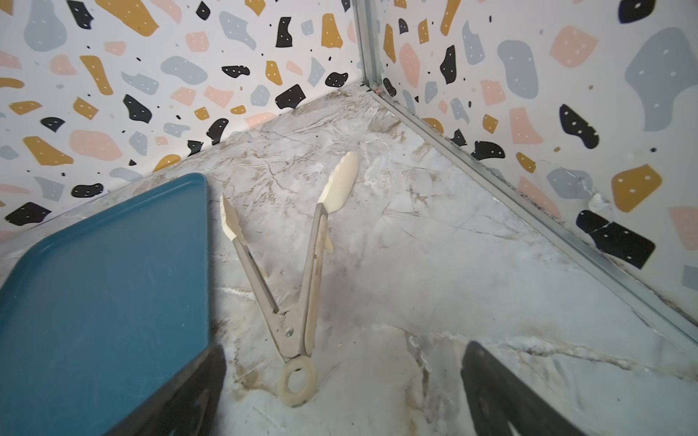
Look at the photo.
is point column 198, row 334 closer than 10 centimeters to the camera no
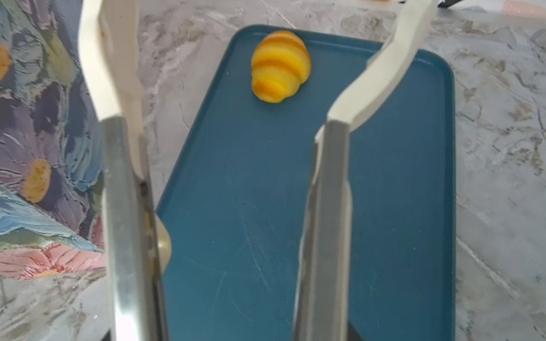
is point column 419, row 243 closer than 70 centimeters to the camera yes
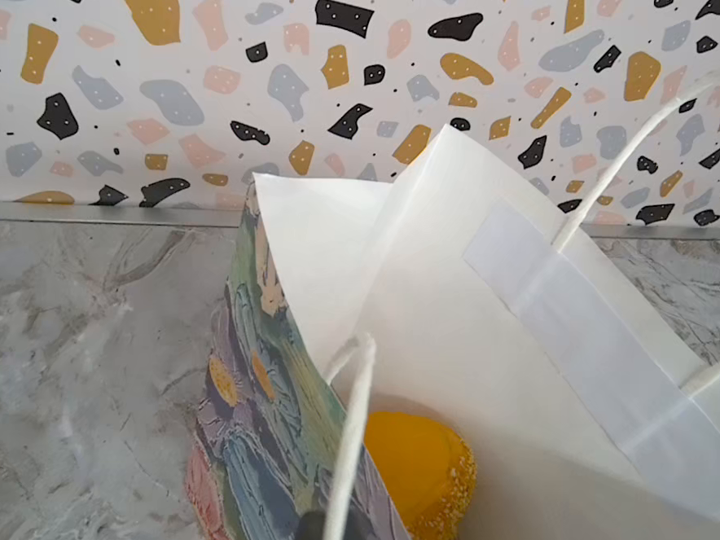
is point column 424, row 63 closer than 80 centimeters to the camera yes
